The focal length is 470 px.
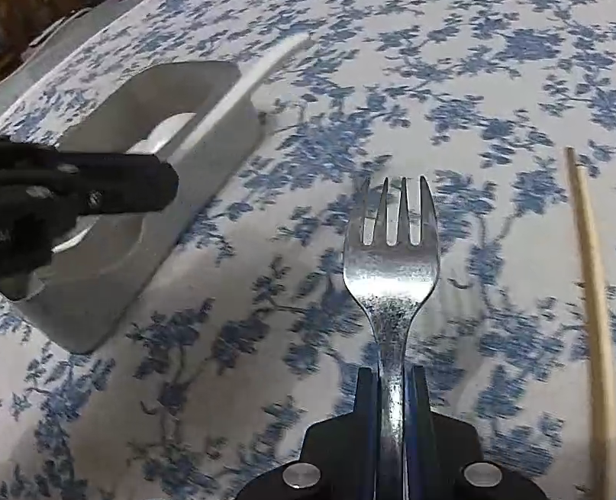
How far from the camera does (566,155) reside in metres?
0.239

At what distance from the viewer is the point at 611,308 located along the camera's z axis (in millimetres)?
175

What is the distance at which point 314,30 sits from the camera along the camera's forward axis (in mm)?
437

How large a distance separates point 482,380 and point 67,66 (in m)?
0.754

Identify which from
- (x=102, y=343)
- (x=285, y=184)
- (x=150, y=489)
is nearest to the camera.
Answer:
(x=150, y=489)

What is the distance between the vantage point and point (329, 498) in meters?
0.075

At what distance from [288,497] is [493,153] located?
0.238 meters

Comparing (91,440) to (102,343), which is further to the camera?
(102,343)

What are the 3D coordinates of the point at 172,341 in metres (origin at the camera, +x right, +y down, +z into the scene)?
(-0.072, 0.046, 0.235)

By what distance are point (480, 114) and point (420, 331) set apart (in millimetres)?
164

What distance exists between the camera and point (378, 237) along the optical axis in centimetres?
14.2

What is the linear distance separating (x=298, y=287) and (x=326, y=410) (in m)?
0.068

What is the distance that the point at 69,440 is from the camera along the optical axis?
214mm

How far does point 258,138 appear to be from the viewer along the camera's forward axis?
0.324 m

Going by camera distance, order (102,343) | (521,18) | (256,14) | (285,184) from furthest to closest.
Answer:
(256,14) > (521,18) > (285,184) > (102,343)

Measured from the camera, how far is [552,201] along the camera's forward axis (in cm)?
22.2

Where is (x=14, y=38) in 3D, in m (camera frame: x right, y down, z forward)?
(-1.242, -0.854, 1.513)

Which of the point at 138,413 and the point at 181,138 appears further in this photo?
the point at 181,138

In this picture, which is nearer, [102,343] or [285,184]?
[102,343]

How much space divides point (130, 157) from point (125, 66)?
1.501ft

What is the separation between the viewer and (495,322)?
190 millimetres

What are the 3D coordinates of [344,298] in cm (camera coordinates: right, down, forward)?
(1.7, 2.3, 22.2)
